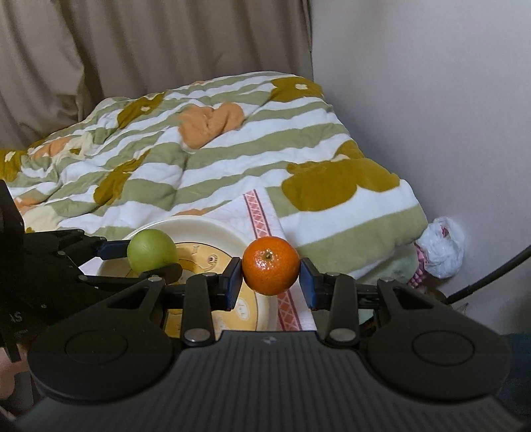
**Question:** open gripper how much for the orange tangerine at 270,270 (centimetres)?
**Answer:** Close to 3.3 centimetres.

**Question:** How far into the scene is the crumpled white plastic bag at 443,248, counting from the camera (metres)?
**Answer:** Estimated at 0.513 metres.

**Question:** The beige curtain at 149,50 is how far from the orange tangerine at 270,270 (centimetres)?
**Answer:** About 129.1 centimetres.

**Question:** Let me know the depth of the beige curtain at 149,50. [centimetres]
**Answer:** Close to 95.2 centimetres.

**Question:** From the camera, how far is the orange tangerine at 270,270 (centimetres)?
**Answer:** It's about 12.7 centimetres away.

